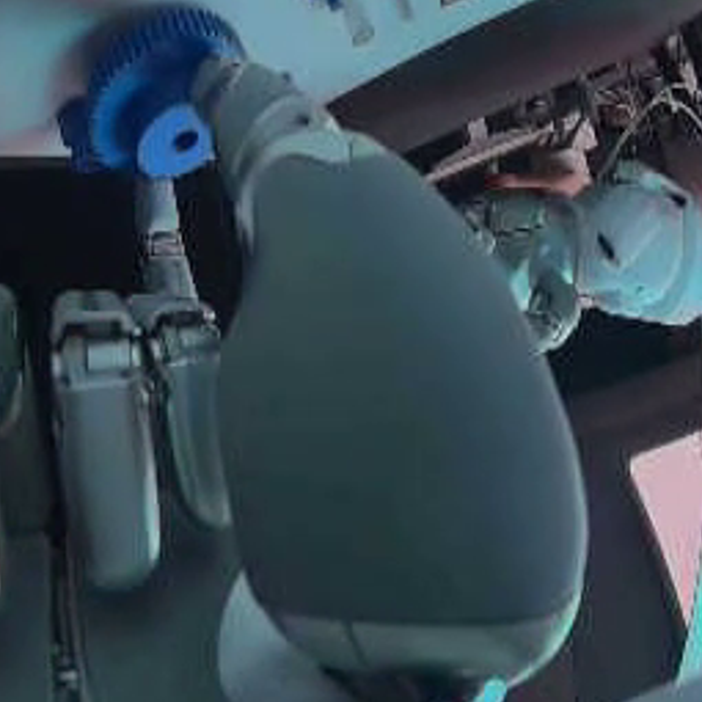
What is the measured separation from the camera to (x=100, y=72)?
8.3cm

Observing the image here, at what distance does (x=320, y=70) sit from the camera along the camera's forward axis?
0.568 ft

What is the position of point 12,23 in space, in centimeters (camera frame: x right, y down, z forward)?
(-8.4, -6.5, 5.1)

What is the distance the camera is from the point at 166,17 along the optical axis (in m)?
0.08

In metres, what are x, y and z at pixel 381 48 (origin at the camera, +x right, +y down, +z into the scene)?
(0.022, -0.128, 0.174)

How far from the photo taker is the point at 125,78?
8.7 cm

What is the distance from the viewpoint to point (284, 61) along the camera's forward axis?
5.87 inches

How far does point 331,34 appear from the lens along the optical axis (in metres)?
0.14

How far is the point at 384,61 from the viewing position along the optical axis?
193 mm

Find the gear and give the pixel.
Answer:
(152, 92)

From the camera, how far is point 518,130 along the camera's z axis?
1.33m
